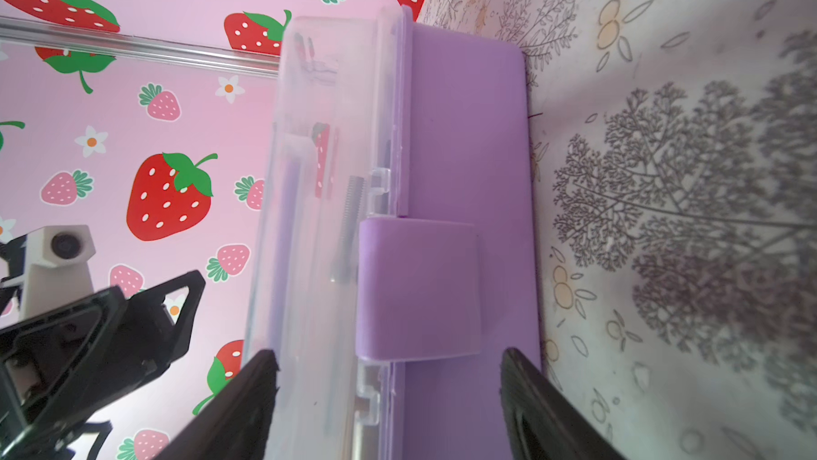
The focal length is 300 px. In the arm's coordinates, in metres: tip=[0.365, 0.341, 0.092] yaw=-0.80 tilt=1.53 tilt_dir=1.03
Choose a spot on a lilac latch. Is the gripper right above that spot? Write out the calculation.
Lilac latch: at (420, 286)
Where the gripper would land: (607, 380)
Offset right in the image ≈ 0.002 m
Offset up in the image ≈ 0.028 m
Image right, in the arm's axes = (cos(yaw), sin(yaw)) = (cos(-0.80), sin(-0.80)) = (0.697, -0.717)
Image up, in the arm's axes = (-sin(yaw), cos(yaw)) = (0.717, 0.697)
Move = offset right × image right + offset up × image up = 0.002 × (0.697, -0.717) + 0.028 × (0.717, 0.697) = (0.021, 0.018) m
Goal = tip + move = (0.365, 0.341) + (0.021, 0.018) = (0.386, 0.359) m
Length of the move = √(0.021² + 0.018²) = 0.028 m
Lined up (within 0.02 m)? 0.028 ≥ 0.02, so no
